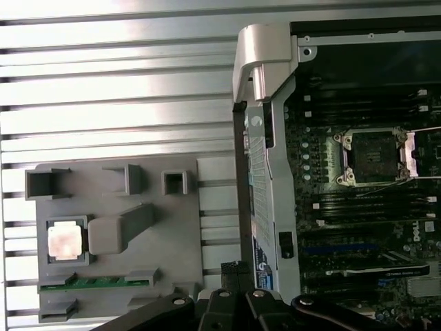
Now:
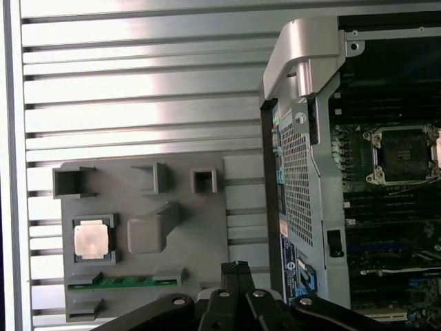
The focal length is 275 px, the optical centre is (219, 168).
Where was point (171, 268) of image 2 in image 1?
[145, 269]
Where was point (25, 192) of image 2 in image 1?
[1, 193]
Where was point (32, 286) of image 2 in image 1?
[6, 287]
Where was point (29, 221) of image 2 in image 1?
[4, 222]
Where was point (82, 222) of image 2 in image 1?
[56, 223]
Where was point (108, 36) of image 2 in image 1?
[83, 39]
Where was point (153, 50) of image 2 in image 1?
[128, 53]
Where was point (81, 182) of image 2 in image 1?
[56, 183]
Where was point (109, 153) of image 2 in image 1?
[84, 155]
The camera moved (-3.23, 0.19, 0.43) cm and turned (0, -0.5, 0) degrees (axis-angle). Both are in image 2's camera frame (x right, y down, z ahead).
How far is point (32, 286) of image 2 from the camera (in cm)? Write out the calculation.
In image 1: (6, 287)
Lens distortion: small
Corrected for the turn = (6, 287) rotated by (0, 0.5, 0) degrees = (10, 286)
Parallax in x = 10 − 32 = -22 px
Pixels from centre = 10 − 219 = -209 px
Depth = (focal length × move right − pixels from centre × move ahead) ÷ parallax = (275 × (-3.23) − (-209) × 0.43) ÷ (-22) = (-888.25 − (-89.87)) ÷ (-22) = -798.38 ÷ (-22) = 36.3 cm
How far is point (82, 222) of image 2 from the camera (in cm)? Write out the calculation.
In image 1: (56, 223)
Lens distortion: small
Corrected for the turn = (56, 223) rotated by (0, 0.5, 0) degrees = (59, 223)
Parallax in x = 59 − 82 = -23 px
Pixels from centre = 59 − 219 = -160 px
Depth = (focal length × move right − pixels from centre × move ahead) ÷ parallax = (275 × (-3.23) − (-160) × 0.43) ÷ (-23) = (-888.25 − (-68.8)) ÷ (-23) = -819.45 ÷ (-23) = 35.6 cm
